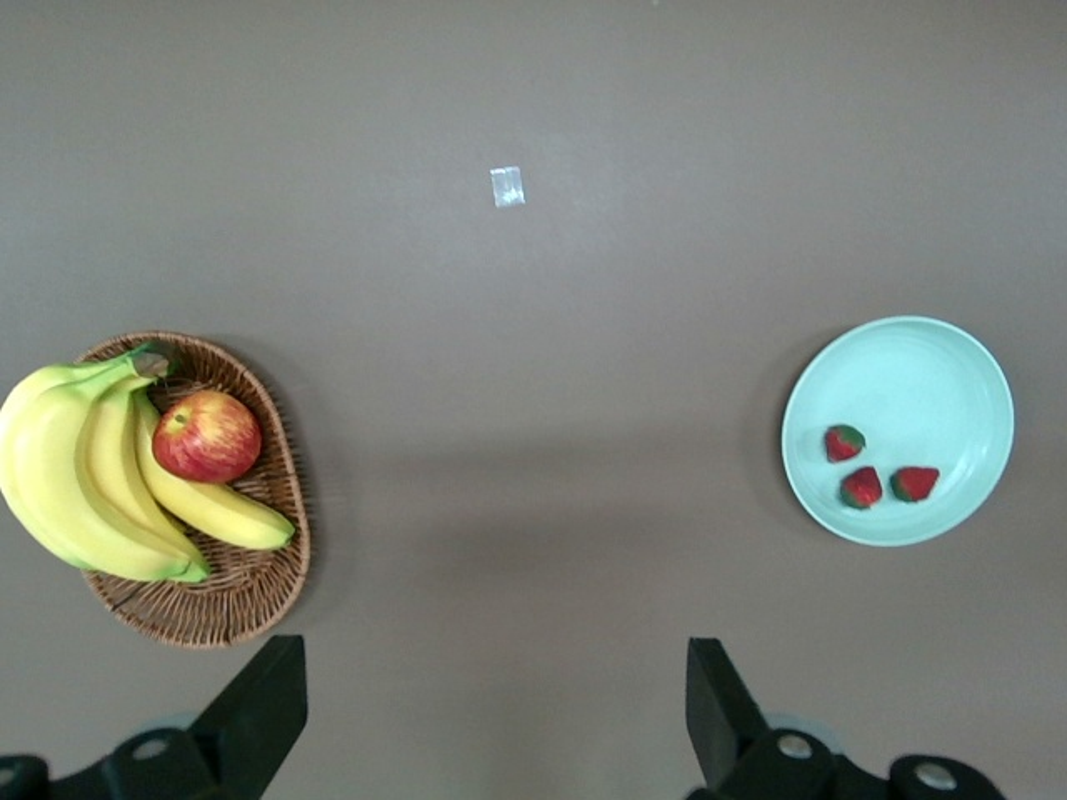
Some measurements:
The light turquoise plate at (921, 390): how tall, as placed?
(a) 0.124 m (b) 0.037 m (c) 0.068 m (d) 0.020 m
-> d
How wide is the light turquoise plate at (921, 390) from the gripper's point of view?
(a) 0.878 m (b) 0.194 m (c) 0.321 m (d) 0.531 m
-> b
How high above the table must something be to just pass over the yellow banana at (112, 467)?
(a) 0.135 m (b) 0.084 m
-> b
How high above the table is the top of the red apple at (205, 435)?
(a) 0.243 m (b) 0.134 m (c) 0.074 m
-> c
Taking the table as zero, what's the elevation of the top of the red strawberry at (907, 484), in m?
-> 0.022 m.
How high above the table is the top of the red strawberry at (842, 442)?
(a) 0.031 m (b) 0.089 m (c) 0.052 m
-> a
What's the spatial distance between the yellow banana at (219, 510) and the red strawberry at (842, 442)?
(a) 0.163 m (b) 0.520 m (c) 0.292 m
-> b
